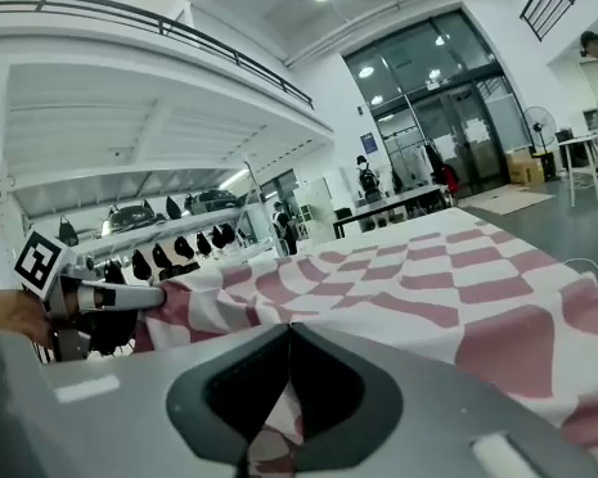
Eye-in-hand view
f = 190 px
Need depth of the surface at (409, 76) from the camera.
The surface at (409, 76) sits about 328.8 centimetres away.
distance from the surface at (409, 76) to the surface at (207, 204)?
Roughly 514.0 centimetres in a straight line.
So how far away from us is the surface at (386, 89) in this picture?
Roughly 362.9 centimetres.
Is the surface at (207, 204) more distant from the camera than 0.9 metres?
yes
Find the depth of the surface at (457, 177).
Roughly 326.8 centimetres.
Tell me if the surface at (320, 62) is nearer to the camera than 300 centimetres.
no
